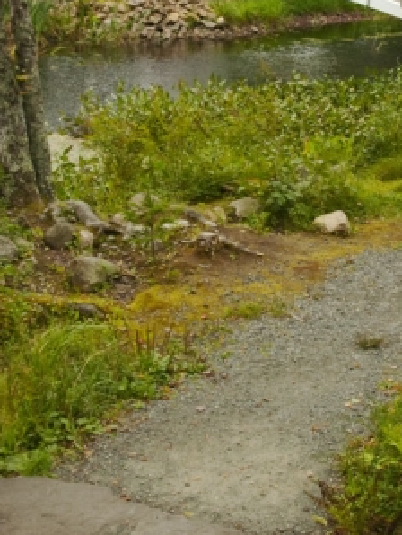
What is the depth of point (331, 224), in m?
7.520
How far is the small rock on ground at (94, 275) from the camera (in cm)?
606.6
